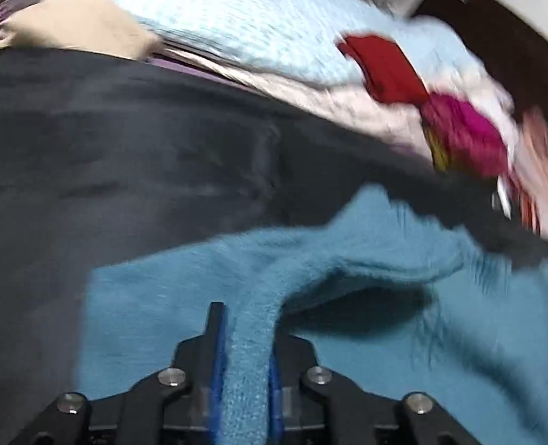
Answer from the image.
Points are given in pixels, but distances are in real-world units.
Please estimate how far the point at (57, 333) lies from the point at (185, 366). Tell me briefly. They're about 8.3 cm apart.
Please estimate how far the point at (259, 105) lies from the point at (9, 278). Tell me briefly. They're about 22.6 cm apart.
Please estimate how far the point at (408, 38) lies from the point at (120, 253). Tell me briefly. They're about 157.1 cm apart.
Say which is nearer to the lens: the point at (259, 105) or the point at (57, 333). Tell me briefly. It looks like the point at (57, 333) is nearer.
